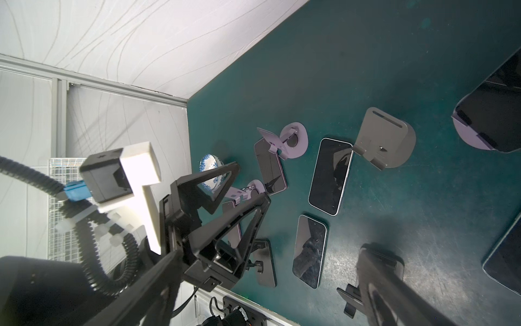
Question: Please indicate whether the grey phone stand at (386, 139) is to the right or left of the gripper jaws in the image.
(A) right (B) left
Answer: A

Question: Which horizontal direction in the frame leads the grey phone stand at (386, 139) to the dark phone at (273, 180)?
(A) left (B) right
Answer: A

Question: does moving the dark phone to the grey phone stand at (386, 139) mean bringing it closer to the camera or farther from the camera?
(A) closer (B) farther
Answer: A

